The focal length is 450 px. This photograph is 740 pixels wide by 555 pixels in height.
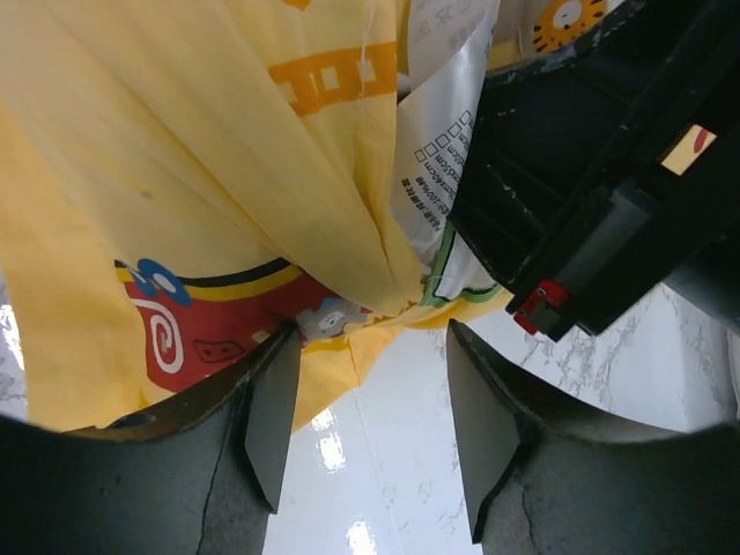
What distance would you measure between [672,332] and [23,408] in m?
0.438

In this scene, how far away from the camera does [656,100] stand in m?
0.087

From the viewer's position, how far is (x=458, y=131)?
122mm

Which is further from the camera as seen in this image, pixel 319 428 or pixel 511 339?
pixel 511 339

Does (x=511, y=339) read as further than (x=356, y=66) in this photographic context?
Yes

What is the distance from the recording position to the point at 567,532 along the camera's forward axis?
62 millimetres

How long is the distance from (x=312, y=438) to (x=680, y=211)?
0.668 ft

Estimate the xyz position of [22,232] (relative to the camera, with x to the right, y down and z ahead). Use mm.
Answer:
(-141, -18, 179)

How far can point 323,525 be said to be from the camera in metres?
0.245

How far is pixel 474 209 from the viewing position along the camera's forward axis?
0.146m

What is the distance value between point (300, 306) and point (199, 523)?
74mm

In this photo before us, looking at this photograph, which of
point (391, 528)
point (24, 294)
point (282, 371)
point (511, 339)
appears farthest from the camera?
point (511, 339)

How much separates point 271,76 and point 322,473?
20.3 cm

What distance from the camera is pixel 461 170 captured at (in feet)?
0.432

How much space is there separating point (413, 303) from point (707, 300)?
8.3 cm

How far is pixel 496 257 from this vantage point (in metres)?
0.139

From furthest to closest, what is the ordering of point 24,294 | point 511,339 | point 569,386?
point 569,386 → point 511,339 → point 24,294

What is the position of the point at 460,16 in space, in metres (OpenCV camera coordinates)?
(0.021, -0.067, 0.114)

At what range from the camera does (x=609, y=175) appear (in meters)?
0.098

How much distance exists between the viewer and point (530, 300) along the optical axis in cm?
12.2

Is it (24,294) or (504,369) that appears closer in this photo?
(504,369)

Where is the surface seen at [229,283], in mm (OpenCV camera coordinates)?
(-43, 1, 132)

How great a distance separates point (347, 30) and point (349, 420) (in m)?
0.195
